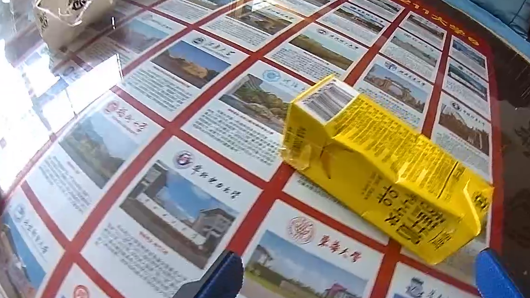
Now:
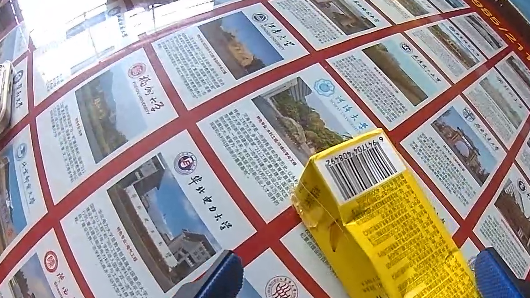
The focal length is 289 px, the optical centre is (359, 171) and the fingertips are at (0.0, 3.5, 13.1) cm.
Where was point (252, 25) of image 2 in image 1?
[195, 47]
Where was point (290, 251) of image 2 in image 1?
[295, 197]
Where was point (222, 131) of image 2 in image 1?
[205, 127]
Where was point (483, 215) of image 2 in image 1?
[433, 133]
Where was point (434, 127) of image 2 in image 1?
[367, 81]
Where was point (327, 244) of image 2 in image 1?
[322, 176]
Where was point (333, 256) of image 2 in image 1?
[330, 183]
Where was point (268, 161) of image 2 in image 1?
[250, 137]
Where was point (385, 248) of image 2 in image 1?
[368, 145]
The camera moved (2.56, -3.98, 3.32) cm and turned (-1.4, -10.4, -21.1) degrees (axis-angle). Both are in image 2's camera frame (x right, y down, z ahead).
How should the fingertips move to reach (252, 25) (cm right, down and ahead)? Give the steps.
In image 1: (195, 47)
Lens distortion: too large to triangulate
Estimated depth ≈ 19.0 cm
Right of the camera ≈ -8.2 cm
Down from the camera ≈ -11.3 cm
From the fingertips = (right, down, depth) - fingertips = (-8.2, -11.3, 19.0) - (0.0, 3.5, 13.1) = (-8.2, -14.8, 5.9) cm
Between the fingers? no
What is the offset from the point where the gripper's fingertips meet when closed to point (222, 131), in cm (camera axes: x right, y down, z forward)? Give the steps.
In image 1: (205, 127)
Lens distortion: significant, but it mostly cancels in the depth
With the camera's turn undone = (205, 127) rotated by (1.4, 10.4, 21.1) degrees = (290, 83)
Disparity in x = 290 - 222 = 68 px
Pixels from centre = 290 - 359 = -69 px
Depth = (focal length * move right - pixels from centre * move ahead) / disparity = (289 * 2.56 - (-69) * 3.32) / 68 = (739.84 - (-229.08)) / 68 = 968.92 / 68 = 14.2 cm
Right of the camera ≈ -7.4 cm
Down from the camera ≈ -2.1 cm
From the fingertips = (right, down, depth) - fingertips = (-7.4, -2.1, 14.2) - (0.0, 3.5, 13.1) = (-7.4, -5.6, 1.1) cm
Between the fingers? no
